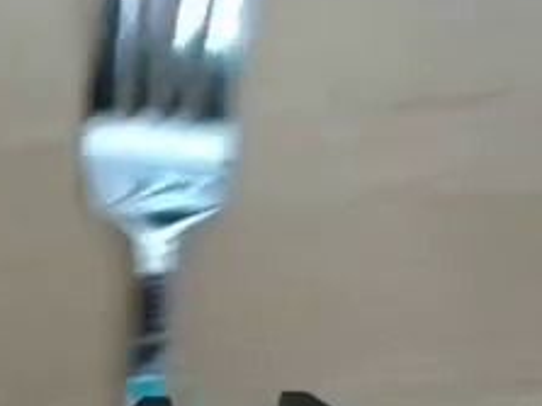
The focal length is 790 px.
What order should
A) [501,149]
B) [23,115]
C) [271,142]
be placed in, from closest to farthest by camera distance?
[23,115]
[271,142]
[501,149]

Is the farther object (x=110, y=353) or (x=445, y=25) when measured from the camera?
(x=445, y=25)

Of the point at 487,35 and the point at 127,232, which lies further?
the point at 487,35

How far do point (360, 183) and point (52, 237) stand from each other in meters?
0.064

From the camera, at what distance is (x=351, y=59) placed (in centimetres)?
16.4

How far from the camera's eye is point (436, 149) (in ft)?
0.570

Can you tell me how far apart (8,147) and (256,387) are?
0.232 feet

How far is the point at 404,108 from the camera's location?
170 millimetres

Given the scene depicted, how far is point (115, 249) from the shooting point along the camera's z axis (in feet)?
0.487

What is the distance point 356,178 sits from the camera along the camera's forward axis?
167 millimetres

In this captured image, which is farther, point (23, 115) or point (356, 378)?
point (356, 378)

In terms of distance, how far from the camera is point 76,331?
0.147m

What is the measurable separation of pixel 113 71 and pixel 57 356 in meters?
0.055

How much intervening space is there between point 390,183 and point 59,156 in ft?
0.226

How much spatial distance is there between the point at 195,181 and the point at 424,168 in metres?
0.050

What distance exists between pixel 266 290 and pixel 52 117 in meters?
0.055

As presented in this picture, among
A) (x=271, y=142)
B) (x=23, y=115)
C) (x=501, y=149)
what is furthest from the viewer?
(x=501, y=149)

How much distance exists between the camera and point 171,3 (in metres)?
0.148

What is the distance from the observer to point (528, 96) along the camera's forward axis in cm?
18.1

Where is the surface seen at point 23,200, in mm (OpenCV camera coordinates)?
(-46, -1, 140)

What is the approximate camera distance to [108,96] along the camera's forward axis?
14.5cm

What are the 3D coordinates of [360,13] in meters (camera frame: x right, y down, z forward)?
(0.016, -0.036, 0.163)

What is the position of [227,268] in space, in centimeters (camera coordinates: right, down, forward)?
(-0.9, 1.3, 15.8)
